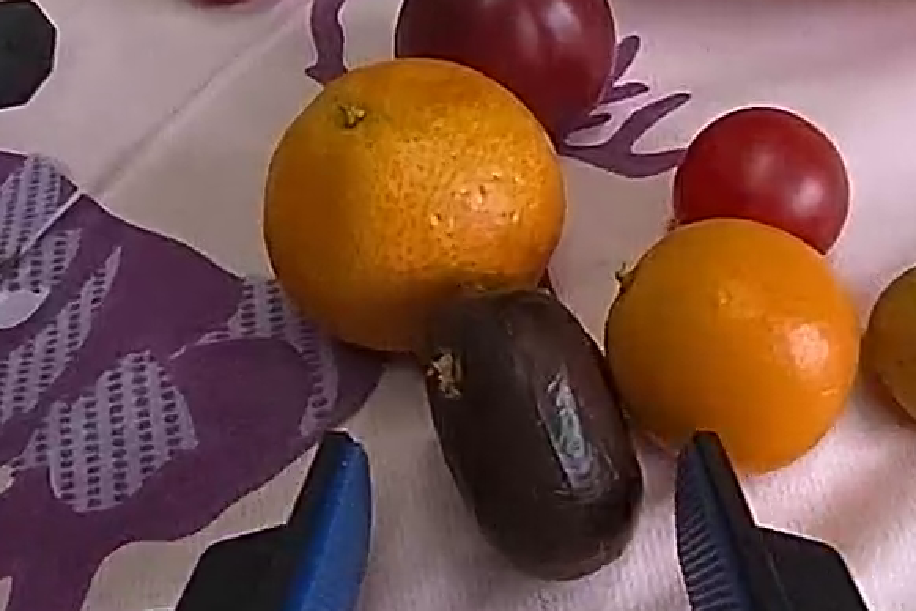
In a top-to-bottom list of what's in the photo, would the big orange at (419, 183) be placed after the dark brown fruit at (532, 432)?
No.
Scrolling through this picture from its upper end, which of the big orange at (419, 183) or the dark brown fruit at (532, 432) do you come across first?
The big orange.
